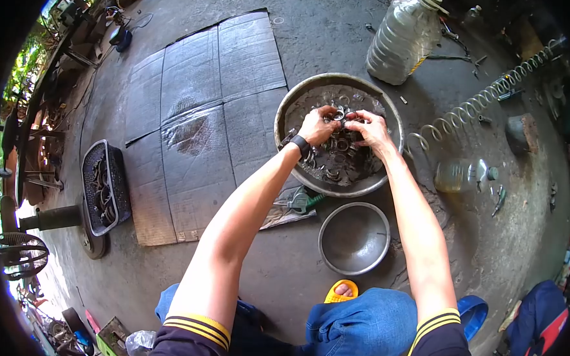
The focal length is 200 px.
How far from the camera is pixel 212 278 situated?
0.635 feet

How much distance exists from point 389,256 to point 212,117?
67.3cm

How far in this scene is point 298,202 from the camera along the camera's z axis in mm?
512

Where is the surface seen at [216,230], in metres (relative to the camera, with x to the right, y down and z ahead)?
(-0.088, 0.067, 0.237)

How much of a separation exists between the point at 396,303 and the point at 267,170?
0.28m

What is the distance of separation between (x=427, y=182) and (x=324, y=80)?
17.19 inches

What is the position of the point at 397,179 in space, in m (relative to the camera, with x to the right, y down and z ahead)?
(0.207, 0.001, 0.325)

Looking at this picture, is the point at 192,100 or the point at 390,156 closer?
the point at 390,156

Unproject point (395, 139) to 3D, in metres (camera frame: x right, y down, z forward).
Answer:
(0.293, -0.104, 0.463)

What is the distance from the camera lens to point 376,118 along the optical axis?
1.297ft

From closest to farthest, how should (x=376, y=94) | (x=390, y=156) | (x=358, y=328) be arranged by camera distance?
(x=358, y=328)
(x=390, y=156)
(x=376, y=94)

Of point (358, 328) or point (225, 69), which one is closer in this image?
point (358, 328)

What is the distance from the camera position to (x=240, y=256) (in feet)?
0.83

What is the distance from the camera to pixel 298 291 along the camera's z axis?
52.4 centimetres

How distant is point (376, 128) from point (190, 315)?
1.448 ft

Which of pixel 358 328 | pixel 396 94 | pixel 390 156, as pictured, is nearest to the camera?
pixel 358 328

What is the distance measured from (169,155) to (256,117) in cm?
30.6

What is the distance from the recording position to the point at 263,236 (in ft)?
1.78

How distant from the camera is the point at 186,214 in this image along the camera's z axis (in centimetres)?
55.2

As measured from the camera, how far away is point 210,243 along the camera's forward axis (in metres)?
0.23

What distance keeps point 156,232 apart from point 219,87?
1.721 feet

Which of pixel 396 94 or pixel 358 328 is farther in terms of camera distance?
pixel 396 94

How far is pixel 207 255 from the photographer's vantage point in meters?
0.22
